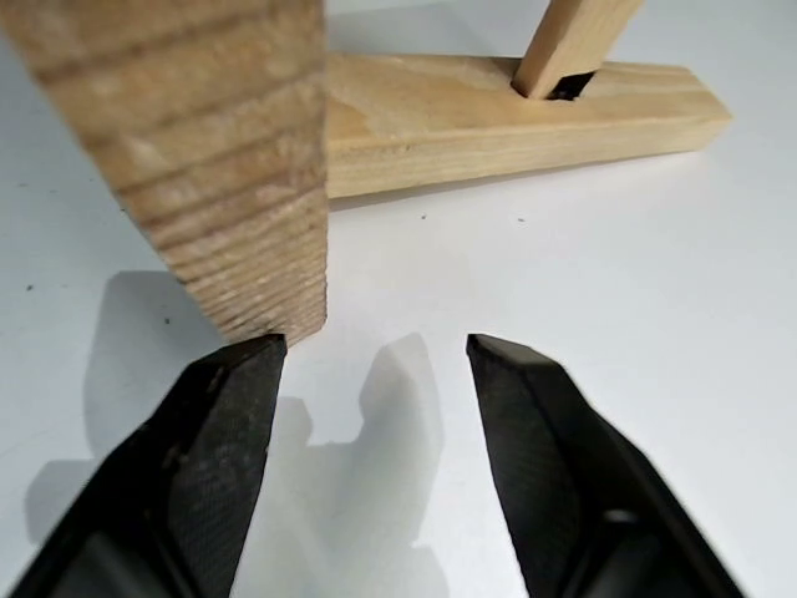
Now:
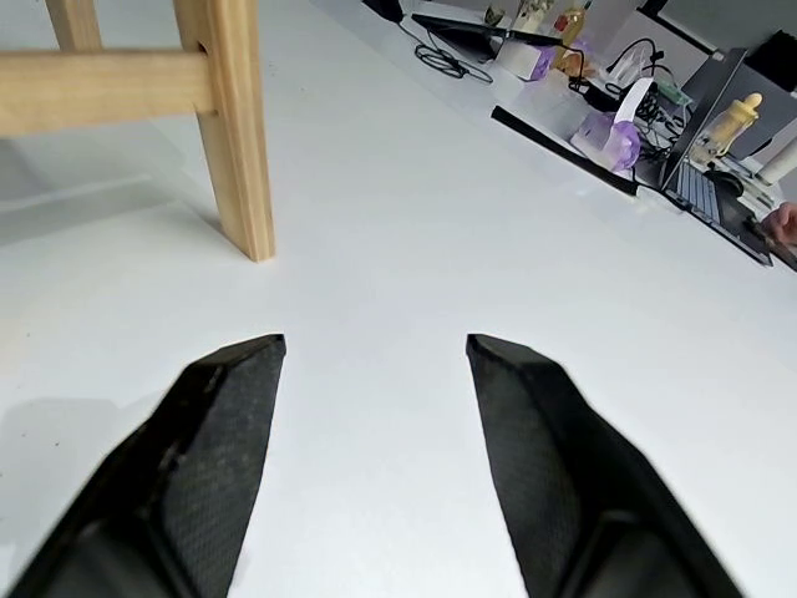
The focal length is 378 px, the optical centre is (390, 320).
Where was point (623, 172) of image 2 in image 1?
out of view
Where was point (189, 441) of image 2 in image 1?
on the gripper
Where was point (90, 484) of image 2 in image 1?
on the gripper
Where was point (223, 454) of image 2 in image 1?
on the gripper
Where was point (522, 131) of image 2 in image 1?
out of view
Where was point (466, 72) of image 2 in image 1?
out of view
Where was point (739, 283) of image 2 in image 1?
out of view
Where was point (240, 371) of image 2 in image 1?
on the gripper
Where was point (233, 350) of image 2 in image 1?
on the gripper
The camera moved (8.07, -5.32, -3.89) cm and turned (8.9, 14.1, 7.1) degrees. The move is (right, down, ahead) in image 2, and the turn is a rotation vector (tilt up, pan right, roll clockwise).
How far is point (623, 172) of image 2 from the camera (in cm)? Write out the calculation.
In image 1: out of view, so can't triangulate
Depth ≈ 55.6 cm
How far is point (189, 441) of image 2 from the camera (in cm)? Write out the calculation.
In image 1: it moves with the camera, so can't triangulate
Depth ≈ 5.9 cm
